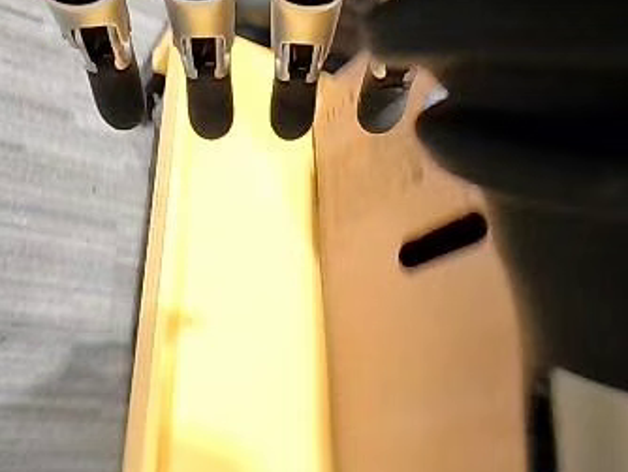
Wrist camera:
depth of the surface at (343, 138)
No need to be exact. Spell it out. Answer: Fifty-five centimetres.
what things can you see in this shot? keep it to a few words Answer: gripper fingers, cardboard box, grey floor
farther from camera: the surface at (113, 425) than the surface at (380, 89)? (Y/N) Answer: Y.
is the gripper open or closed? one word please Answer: open
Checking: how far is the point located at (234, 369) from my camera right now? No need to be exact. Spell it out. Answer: Forty-five centimetres.
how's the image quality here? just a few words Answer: a bit blurry, partly overexposed
